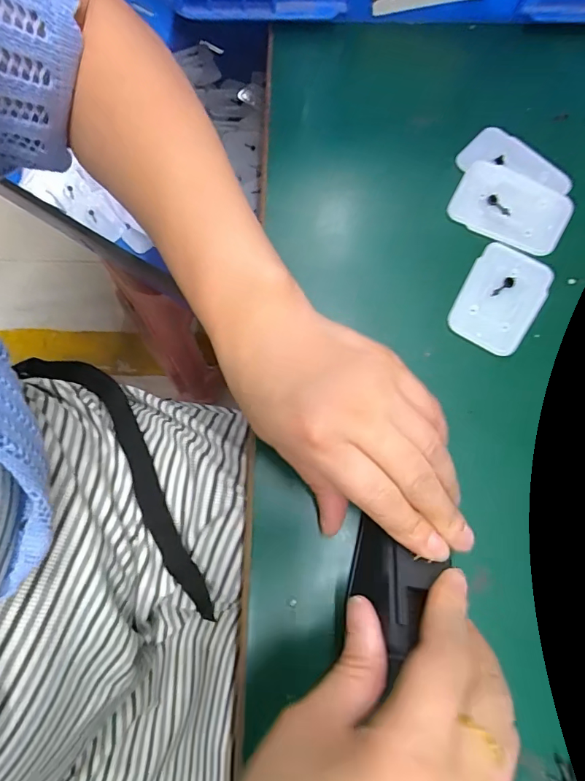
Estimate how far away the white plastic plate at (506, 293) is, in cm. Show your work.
Opposite edges: (525, 254), (475, 345)
Physical size: about 6.3 cm
Size in the image = sqrt((525 - 475)^2 + (345 - 254)^2) = 104 px
Focal length: about 430 px
Distance from the camera = focal length * physical size / size in the image = 430 * 6.3 / 104 = 26.0 cm
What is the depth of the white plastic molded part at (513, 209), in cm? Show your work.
Opposite edges: (458, 183), (562, 234)
Physical size: about 7.4 cm
Size in the image = sqrt((562 - 458)^2 + (234 - 183)^2) = 116 px
Distance from the camera = focal length * physical size / size in the image = 430 * 7.4 / 116 = 27.4 cm
